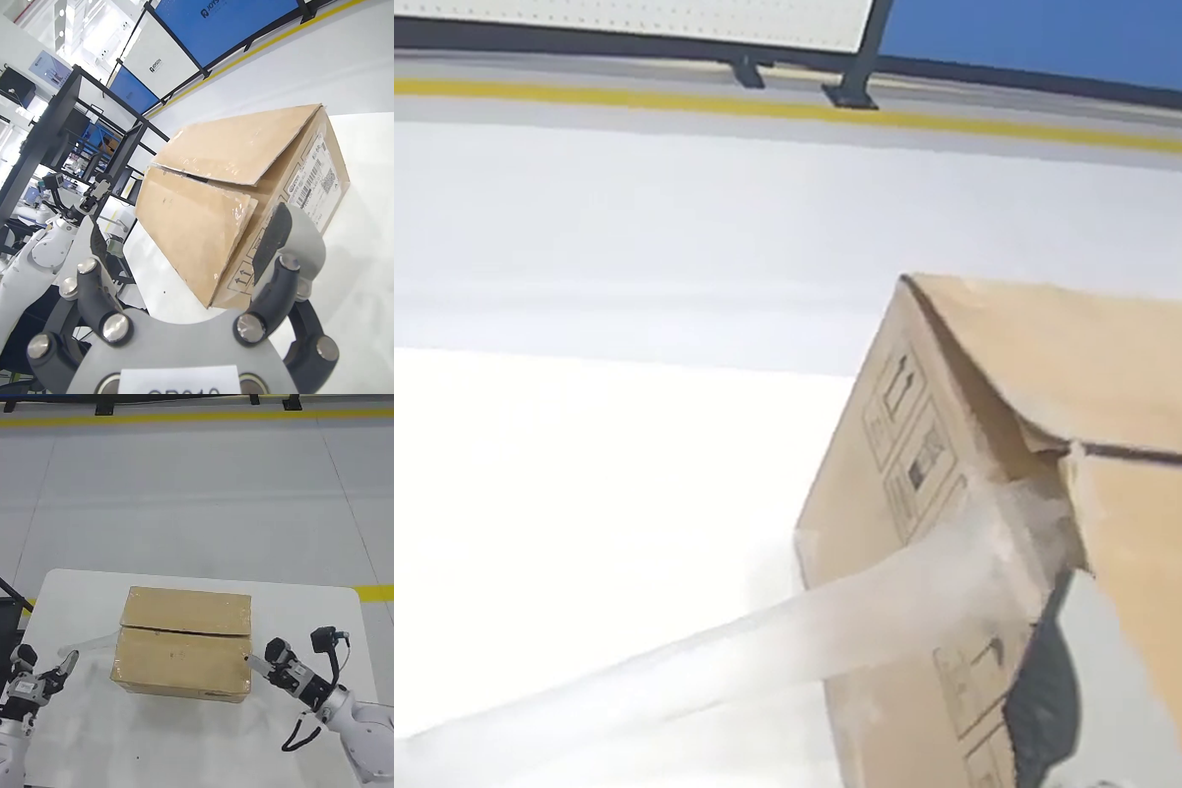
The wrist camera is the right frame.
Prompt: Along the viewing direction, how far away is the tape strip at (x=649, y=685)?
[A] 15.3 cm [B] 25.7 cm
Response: [B]

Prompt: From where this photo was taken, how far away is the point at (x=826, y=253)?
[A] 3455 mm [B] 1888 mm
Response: [B]

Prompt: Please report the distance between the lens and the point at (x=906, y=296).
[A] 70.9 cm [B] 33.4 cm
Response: [B]

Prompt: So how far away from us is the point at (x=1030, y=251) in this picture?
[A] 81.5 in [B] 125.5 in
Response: [A]

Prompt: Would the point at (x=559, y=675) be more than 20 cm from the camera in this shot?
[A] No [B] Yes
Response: [B]

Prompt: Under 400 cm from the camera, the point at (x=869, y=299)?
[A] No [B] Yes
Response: [B]

